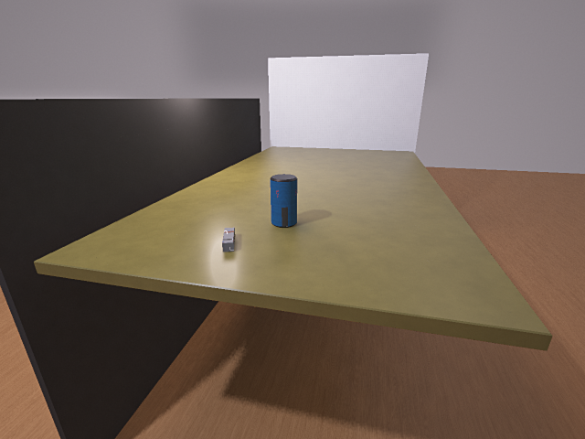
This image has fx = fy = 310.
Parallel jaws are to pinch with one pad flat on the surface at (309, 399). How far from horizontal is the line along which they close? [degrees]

90

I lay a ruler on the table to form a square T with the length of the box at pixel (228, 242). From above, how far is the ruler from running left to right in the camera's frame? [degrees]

8

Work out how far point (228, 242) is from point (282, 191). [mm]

182

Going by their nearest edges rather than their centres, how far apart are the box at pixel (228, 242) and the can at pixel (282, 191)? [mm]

103

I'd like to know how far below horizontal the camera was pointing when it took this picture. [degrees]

21

